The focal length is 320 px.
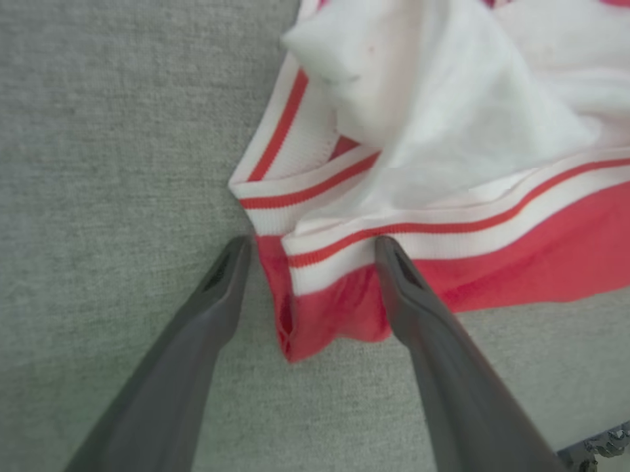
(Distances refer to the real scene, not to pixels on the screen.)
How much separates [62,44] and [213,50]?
3.5 cm

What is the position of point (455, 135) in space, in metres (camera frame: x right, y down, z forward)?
(0.033, -0.023, 0.074)

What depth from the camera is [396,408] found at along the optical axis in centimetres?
12.8

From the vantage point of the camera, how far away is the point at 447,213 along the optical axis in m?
0.10

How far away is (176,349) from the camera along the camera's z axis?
0.210ft

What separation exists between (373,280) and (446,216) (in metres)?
0.03

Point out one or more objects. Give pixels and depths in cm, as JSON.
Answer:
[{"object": "garment", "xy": [334, 314], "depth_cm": 10.3}]

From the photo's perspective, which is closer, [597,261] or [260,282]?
[260,282]

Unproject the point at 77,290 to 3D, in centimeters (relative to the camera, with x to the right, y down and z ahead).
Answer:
(-6.3, 1.5, 8.2)

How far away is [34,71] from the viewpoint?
0.07 metres

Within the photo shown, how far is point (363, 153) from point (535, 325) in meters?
0.11

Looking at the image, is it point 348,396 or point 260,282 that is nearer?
point 260,282

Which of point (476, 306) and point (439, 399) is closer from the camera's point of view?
point (439, 399)

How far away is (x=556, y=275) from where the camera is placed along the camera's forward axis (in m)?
0.13

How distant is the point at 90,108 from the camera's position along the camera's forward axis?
7.3cm

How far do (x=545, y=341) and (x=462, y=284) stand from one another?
63 mm

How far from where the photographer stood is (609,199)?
0.13 m

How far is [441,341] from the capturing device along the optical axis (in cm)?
6.8
